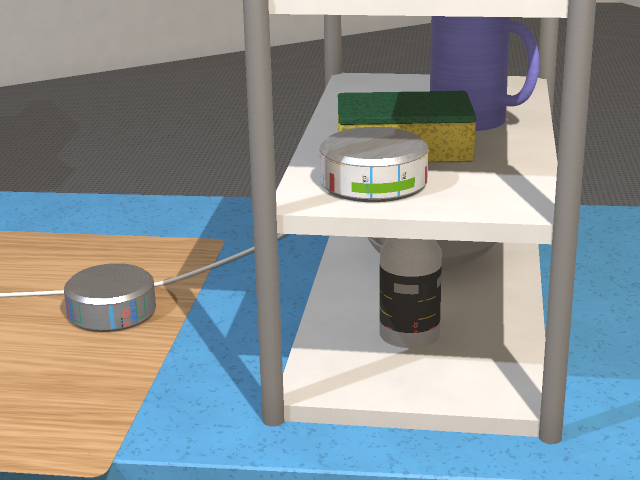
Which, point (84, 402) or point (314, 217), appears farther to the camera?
point (84, 402)

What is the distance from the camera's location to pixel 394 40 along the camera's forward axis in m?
4.726

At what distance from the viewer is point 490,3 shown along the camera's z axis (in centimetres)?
77.1

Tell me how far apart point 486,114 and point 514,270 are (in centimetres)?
19.4

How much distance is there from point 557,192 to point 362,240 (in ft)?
1.397

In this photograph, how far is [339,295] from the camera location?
3.616ft

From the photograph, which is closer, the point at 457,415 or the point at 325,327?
the point at 457,415

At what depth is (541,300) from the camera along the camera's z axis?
1084 mm

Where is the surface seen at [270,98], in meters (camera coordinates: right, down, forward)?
(-0.035, -0.101, 0.817)

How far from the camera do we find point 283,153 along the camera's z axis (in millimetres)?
3487

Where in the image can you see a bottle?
(410, 292)

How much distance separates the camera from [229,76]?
14.041 ft

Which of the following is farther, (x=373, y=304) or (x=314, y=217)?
(x=373, y=304)

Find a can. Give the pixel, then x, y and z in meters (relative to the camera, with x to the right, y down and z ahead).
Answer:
(110,297), at (-0.194, 0.053, 1.062)

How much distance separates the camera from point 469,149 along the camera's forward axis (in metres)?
0.947

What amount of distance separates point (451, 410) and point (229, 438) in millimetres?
178

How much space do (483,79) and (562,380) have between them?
0.286 meters

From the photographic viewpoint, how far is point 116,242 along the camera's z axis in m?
1.264

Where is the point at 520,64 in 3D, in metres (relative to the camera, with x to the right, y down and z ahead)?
(0.761, -0.666, 4.353)
